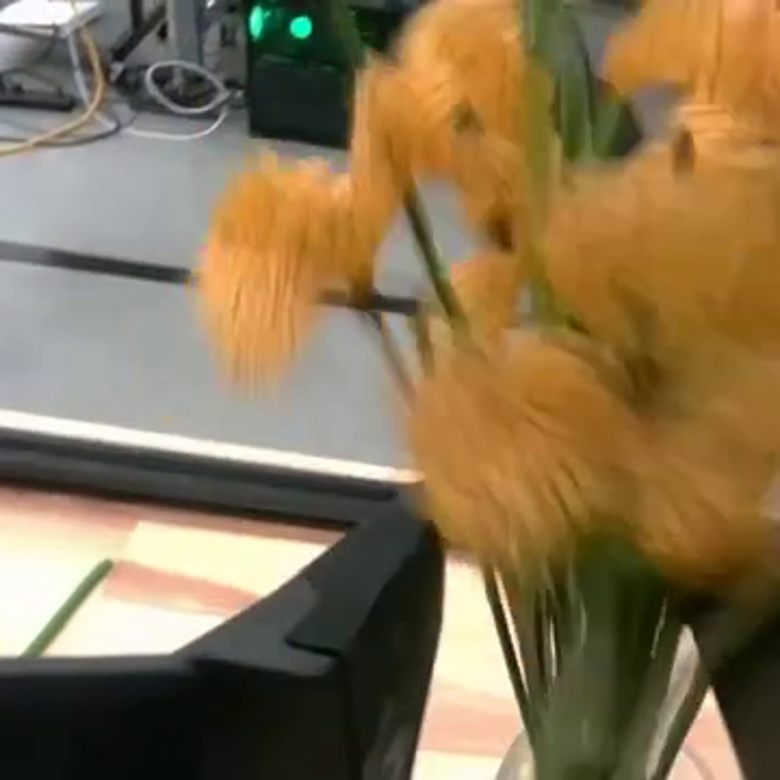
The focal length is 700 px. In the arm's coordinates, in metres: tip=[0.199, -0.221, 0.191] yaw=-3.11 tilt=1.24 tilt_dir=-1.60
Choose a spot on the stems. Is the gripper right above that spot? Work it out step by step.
Stems: at (599, 629)
Spot straight below the gripper: (564, 511)
Offset right in the image ≈ 0.000 m
Offset up in the image ≈ -0.025 m
Image right, in the arm's axes = (cos(yaw), sin(yaw)) = (cos(-3.11), sin(-3.11)) = (-1.000, -0.032)
Image up, in the arm's axes = (-sin(yaw), cos(yaw)) = (0.032, -1.000)
Move = offset right × image right + offset up × image up = 0.000 × (-1.000, -0.032) + (-0.025) × (0.032, -1.000) = (-0.001, 0.025) m
Target = tip + move = (0.199, -0.221) + (-0.001, 0.025) = (0.198, -0.196) m
Length of the move = √((-0.001)² + 0.025²) = 0.025 m
Lined up (within 0.02 m)? 0.025 ≥ 0.02, so no
